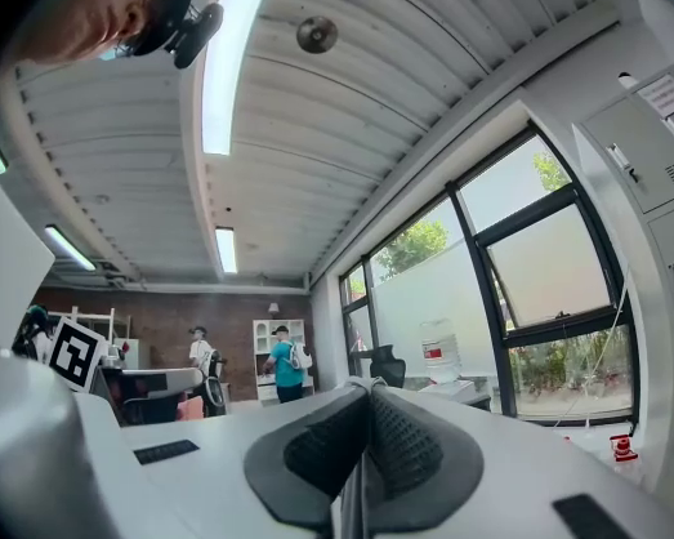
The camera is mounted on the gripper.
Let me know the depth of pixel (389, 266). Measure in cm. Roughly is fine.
287 cm
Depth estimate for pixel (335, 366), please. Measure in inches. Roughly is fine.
141 in
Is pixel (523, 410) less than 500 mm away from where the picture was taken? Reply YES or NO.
NO
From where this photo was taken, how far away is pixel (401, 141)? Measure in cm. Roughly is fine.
182 cm
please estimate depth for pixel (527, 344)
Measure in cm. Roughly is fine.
98 cm
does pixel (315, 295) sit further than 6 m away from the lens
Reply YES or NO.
NO
